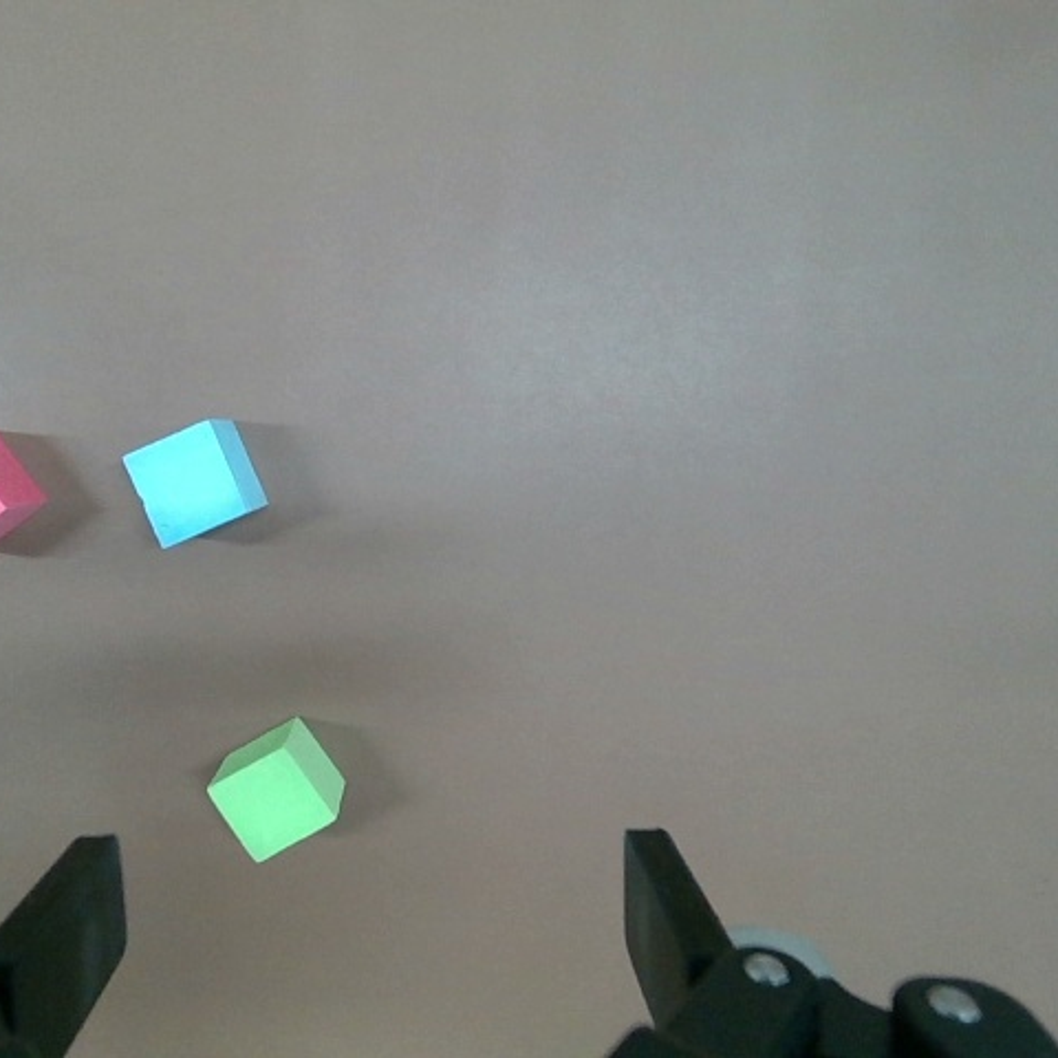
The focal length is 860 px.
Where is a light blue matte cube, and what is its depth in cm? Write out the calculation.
Location: (195, 479)
Endpoints: (175, 433), (215, 526)
Size in pixels = √((215 - 175)² + (526 - 433)²) = 101 px
True size ≈ 6.0 cm
Depth = focal length · true size / size in pixels = 860 · 6.0 / 101 = 51.1 cm
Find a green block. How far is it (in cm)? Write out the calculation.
Location: (278, 787)
Endpoints: (227, 823), (326, 757)
Size in pixels = √((326 - 227)² + (823 - 757)²) = 119 px
True size ≈ 7.5 cm
Depth = focal length · true size / size in pixels = 860 · 7.5 / 119 = 54.2 cm
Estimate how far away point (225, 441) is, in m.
0.527
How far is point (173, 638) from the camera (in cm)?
58.4
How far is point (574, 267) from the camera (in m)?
0.550
